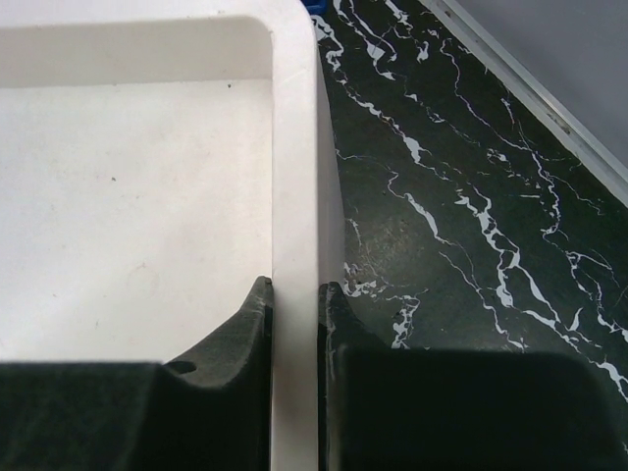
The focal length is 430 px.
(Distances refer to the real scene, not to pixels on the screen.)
I want to know how far the spot at pixel (302, 359) is from the spot at pixel (376, 171). Answer in a sentence.
=> The spot at pixel (302, 359) and the spot at pixel (376, 171) sit about 12.3 inches from each other.
I want to know how far the spot at pixel (555, 200) is from the spot at pixel (248, 100). Answer in a sentence.
=> The spot at pixel (555, 200) and the spot at pixel (248, 100) sit about 13.0 inches from each other.
I want to know how far the spot at pixel (605, 79) is from the spot at pixel (530, 67). Answer in a sentence.
=> The spot at pixel (605, 79) and the spot at pixel (530, 67) sit about 3.2 inches from each other.
Could you estimate how far the spot at pixel (555, 200) is from the camera? Answer in a sentence.
=> From where the picture was taken, the spot at pixel (555, 200) is about 15.4 inches away.
